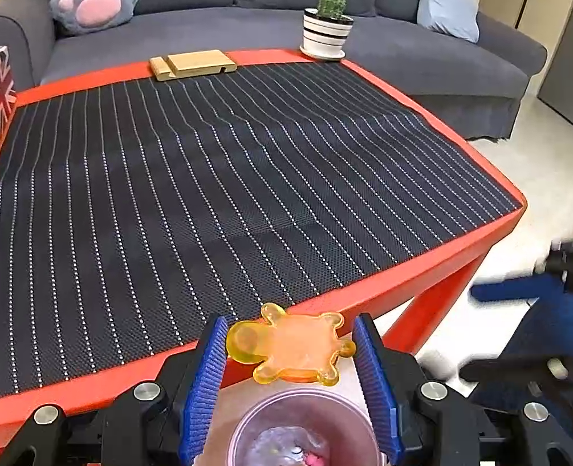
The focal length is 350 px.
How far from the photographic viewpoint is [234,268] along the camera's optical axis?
0.827 ft

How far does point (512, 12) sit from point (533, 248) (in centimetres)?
300.1

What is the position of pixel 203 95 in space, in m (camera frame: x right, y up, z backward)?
(-0.112, 0.186, -0.441)

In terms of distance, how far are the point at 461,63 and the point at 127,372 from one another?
1.41 meters

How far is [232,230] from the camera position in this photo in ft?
0.92

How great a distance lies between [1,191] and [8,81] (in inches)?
10.01

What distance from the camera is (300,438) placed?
0.54 metres

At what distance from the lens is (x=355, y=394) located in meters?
0.65

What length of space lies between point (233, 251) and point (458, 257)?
209 millimetres

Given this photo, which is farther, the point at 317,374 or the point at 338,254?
the point at 338,254

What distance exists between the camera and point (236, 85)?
47.8 centimetres

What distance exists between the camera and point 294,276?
0.834ft

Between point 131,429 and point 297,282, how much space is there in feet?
0.64

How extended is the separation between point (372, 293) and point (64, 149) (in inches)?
13.70

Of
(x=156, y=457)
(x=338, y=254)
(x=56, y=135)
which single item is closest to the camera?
(x=156, y=457)

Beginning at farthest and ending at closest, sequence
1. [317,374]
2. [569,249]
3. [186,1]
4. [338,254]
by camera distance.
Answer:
[186,1] > [338,254] > [569,249] > [317,374]

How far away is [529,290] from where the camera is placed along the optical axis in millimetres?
170

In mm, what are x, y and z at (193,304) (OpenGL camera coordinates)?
(-63, -48, -227)

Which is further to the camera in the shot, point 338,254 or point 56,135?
point 56,135

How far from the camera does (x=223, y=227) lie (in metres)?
0.28

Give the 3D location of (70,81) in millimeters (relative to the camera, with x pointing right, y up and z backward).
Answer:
(-351, 248, -455)

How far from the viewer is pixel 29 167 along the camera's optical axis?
0.29 meters

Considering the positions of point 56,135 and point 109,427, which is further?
point 56,135
